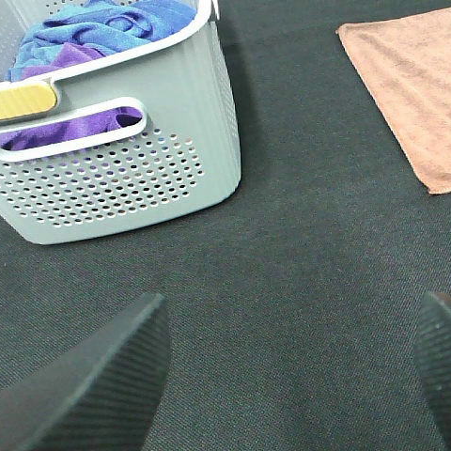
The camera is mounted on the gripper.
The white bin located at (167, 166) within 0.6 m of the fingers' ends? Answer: Yes.
